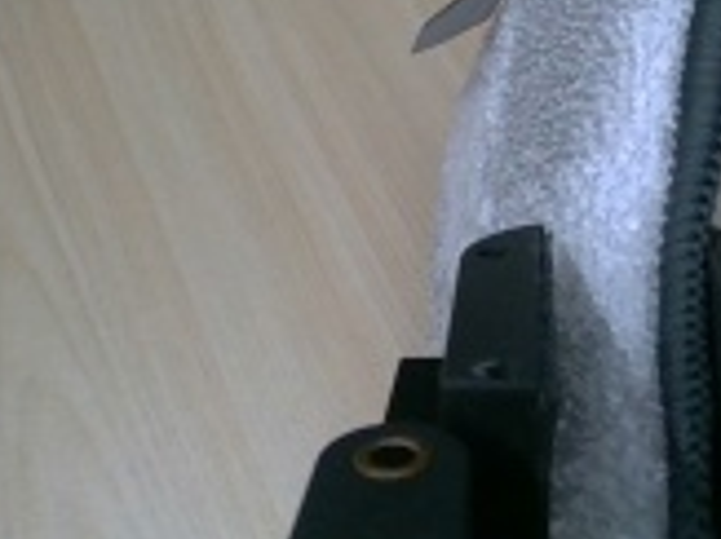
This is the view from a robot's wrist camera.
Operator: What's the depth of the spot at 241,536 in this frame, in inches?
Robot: 7.6in, roughly.
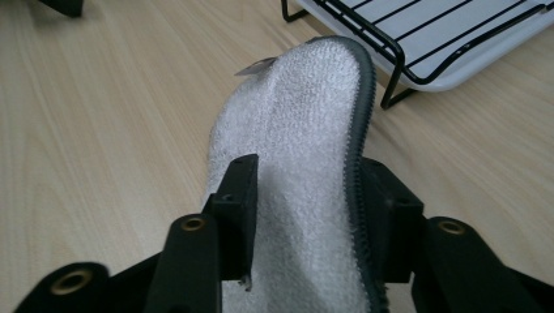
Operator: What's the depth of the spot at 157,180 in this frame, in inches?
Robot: 6.4in, roughly.
